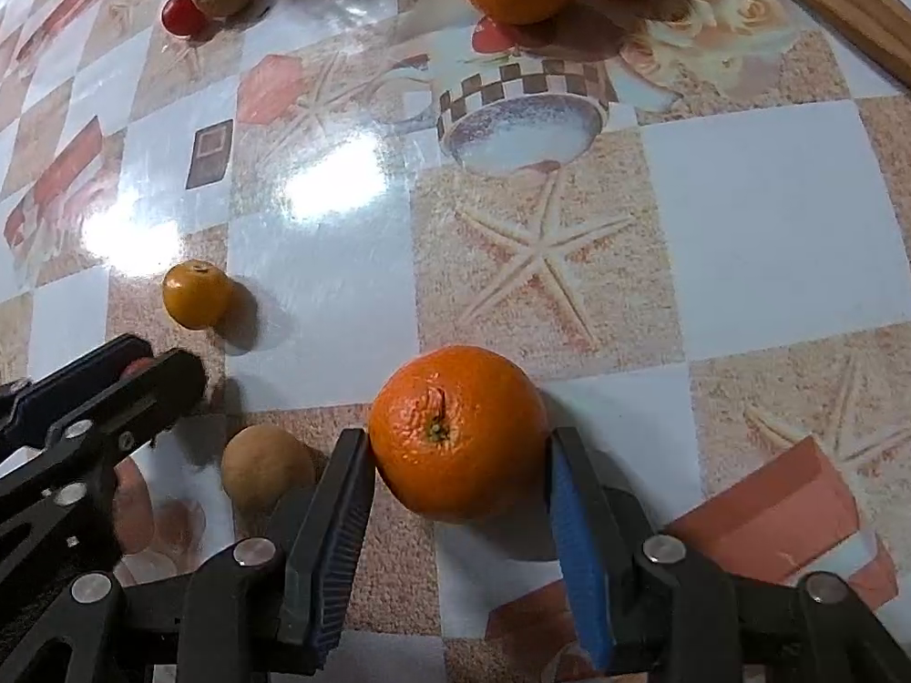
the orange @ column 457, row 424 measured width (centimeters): 3.6
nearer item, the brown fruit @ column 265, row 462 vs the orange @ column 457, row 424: orange
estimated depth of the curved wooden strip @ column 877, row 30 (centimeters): 11.0
